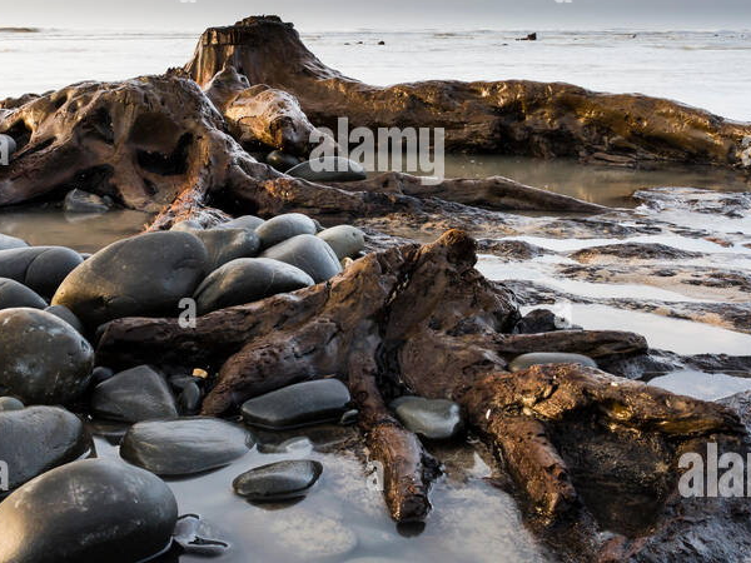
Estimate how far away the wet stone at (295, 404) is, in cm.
313.3
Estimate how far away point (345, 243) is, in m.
5.025
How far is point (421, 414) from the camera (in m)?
3.066
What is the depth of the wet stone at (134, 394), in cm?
315.4
